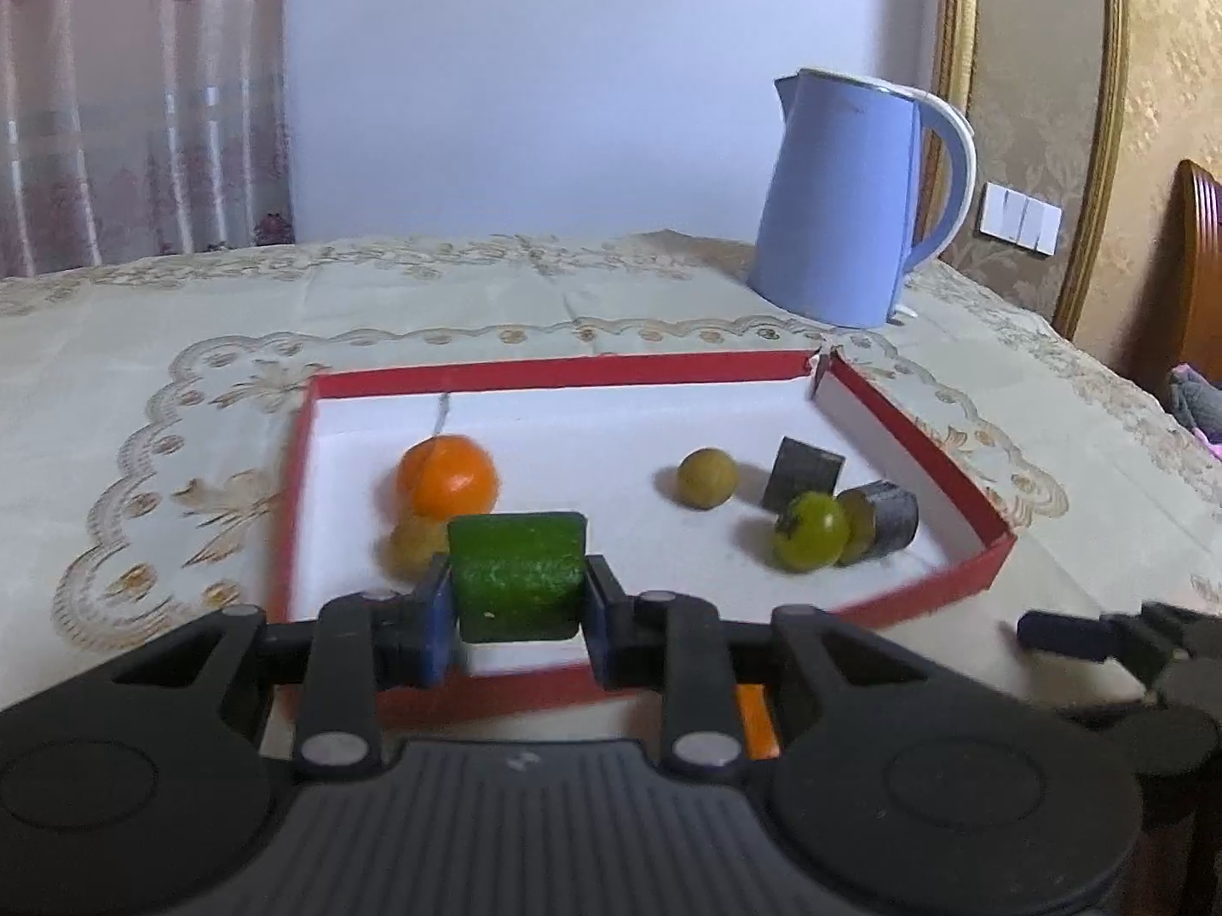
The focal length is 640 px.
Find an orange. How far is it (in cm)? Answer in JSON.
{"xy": [447, 475], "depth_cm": 25.3}
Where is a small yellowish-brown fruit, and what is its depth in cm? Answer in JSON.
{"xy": [708, 475], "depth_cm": 28.3}
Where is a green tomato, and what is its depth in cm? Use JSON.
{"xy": [812, 532], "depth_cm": 24.5}
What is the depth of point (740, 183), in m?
1.060
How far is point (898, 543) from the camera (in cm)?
24.9
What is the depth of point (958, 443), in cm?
35.9
